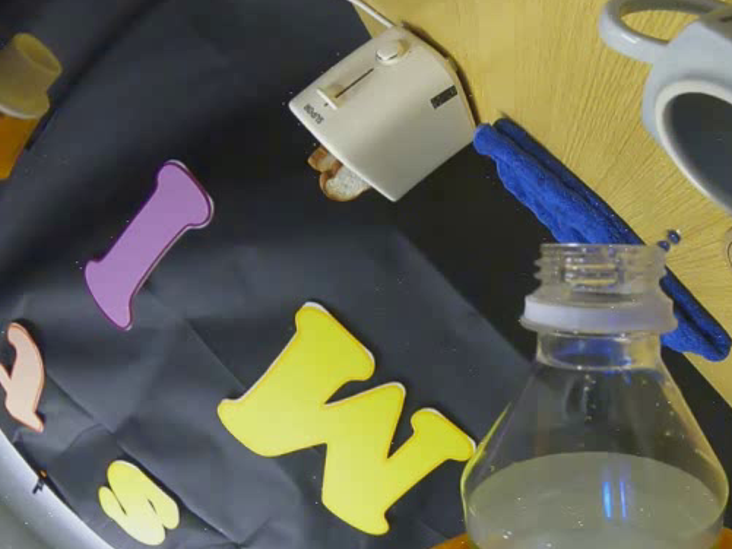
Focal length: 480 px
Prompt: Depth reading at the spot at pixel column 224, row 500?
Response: 75.2 cm

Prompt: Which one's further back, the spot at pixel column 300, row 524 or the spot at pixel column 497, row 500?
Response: The spot at pixel column 300, row 524

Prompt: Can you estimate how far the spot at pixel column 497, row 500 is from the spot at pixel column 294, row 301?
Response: 59.9 cm

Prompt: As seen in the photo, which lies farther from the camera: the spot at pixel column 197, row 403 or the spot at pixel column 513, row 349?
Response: The spot at pixel column 197, row 403

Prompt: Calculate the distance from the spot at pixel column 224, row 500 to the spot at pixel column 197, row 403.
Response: 20.6 cm

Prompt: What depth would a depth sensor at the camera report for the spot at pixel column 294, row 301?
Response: 67.1 cm

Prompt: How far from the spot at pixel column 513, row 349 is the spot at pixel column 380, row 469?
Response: 28.6 cm

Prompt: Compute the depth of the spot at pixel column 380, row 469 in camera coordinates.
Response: 63.8 cm

